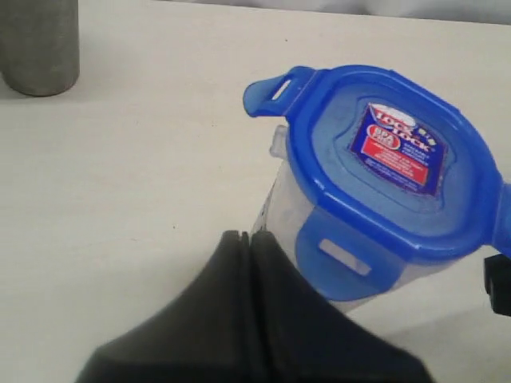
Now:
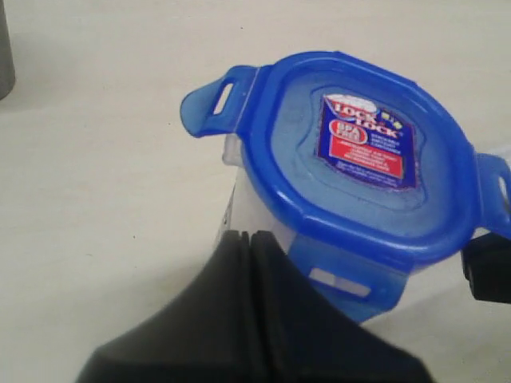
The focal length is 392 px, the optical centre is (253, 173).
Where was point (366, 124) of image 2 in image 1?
[401, 135]
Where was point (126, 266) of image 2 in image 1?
[164, 251]
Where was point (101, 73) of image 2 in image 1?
[154, 73]
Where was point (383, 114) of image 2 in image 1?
[420, 130]
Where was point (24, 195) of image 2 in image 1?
[80, 178]
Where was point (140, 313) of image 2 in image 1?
[173, 296]
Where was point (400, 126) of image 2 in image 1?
[434, 143]
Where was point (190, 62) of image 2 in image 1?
[236, 69]
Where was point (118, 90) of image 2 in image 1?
[169, 90]
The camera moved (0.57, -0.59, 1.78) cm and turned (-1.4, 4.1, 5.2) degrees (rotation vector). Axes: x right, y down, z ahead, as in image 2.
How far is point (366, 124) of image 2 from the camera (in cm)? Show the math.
Match in image 1: (401, 135)
Lens distortion: small
With the camera's turn undone = (401, 135) rotated by (1.4, -4.1, -5.2) degrees = (366, 115)
Disparity in y = 115 - 124 = -9 px, too small to triangulate
Depth by eye ≈ 14.6 cm
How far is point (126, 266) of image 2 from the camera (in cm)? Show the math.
Match in image 1: (164, 251)
Lens distortion: small
With the camera's turn undone = (164, 251) rotated by (1.4, -4.1, -5.2) degrees = (142, 252)
Disparity in x = 142 - 126 = 16 px
Pixels from centre = 142 - 253 = -111 px
Depth = (focal length × move right - pixels from centre × move ahead) / disparity = (392 × 0.57 - (-111) × 1.78) / 16 = (223.44 - (-197.58)) / 16 = 421.02 / 16 = 26.3 cm
